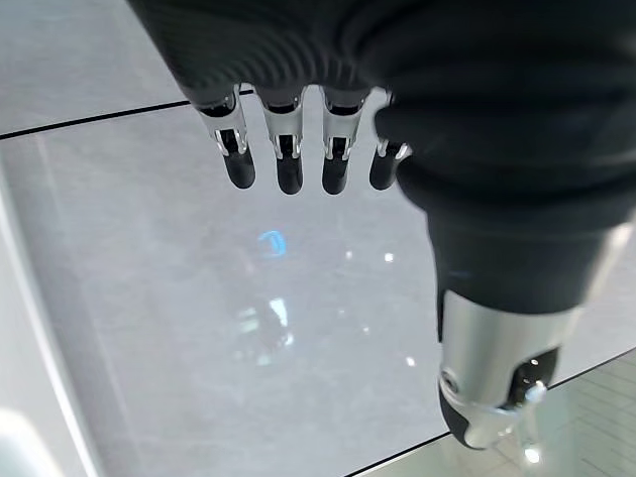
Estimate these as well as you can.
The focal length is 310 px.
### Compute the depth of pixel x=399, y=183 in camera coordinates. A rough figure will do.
That's 3 inches.

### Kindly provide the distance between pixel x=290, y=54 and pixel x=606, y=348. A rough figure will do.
Estimated: 41 inches.

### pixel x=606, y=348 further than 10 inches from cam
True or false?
true

